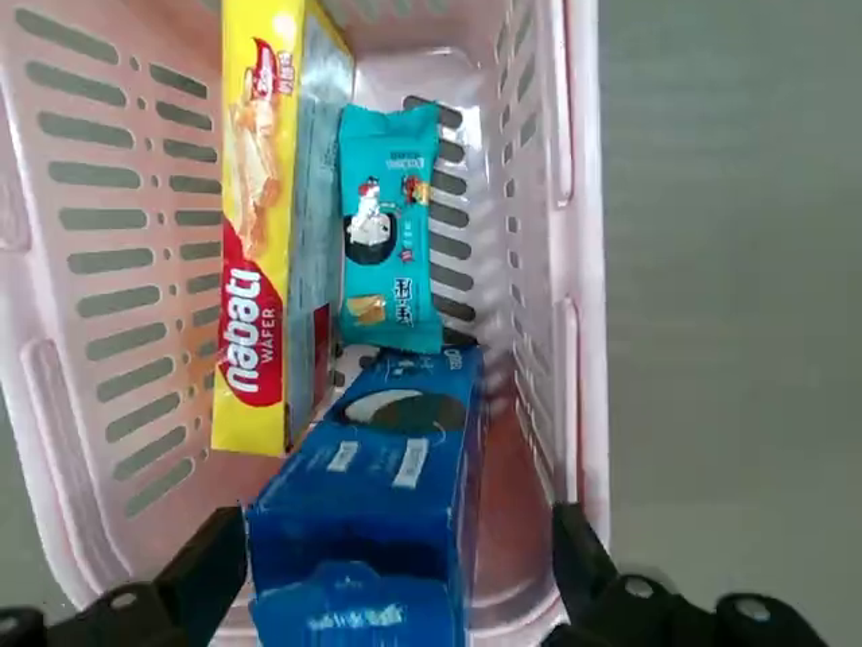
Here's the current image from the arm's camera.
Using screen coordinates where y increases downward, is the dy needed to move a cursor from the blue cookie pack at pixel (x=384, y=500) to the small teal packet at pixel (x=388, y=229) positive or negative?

negative

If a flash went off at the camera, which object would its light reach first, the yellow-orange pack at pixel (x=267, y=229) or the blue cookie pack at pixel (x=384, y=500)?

the blue cookie pack

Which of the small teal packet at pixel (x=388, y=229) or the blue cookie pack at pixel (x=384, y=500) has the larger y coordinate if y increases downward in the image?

the blue cookie pack

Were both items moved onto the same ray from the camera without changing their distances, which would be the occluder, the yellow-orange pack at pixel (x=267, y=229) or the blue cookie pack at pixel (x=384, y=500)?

the blue cookie pack

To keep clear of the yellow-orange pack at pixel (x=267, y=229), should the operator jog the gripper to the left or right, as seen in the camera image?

right

